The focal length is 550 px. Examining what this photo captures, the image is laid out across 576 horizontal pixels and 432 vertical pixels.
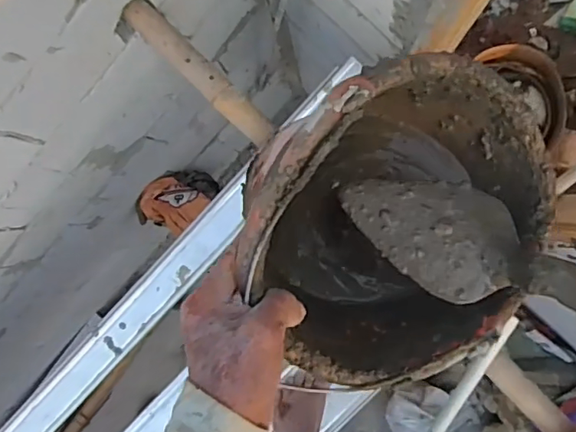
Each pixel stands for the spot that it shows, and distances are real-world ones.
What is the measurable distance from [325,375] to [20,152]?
93.4cm

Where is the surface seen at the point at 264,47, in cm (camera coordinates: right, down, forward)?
(-7.5, -53.8, 175.0)

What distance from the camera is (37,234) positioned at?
1.43 m

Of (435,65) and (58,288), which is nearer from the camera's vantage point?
(435,65)

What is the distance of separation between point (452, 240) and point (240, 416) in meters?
0.19

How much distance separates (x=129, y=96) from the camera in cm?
128.5

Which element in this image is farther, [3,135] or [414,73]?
[3,135]

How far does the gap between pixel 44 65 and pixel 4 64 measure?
0.253ft

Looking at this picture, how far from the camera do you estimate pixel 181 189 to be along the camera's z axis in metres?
1.99

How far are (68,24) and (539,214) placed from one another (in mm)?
802

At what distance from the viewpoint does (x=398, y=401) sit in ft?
8.50

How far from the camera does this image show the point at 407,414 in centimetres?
255.6

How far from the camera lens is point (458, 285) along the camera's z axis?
383 millimetres

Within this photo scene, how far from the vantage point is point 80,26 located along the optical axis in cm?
94.2

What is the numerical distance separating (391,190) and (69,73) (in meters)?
0.81

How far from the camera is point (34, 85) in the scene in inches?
38.25

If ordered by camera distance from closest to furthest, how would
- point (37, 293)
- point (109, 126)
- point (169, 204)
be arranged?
point (109, 126) → point (37, 293) → point (169, 204)

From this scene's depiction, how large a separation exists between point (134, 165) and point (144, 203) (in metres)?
0.35

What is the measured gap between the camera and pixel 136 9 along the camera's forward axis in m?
1.08

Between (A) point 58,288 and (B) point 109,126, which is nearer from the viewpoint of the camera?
(B) point 109,126

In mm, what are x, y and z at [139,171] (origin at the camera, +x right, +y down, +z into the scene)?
(-463, -137, 1696)

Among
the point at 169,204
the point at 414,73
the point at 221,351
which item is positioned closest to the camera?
the point at 221,351

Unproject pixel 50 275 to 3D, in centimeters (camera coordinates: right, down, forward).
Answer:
(-75.8, 18.9, 172.9)
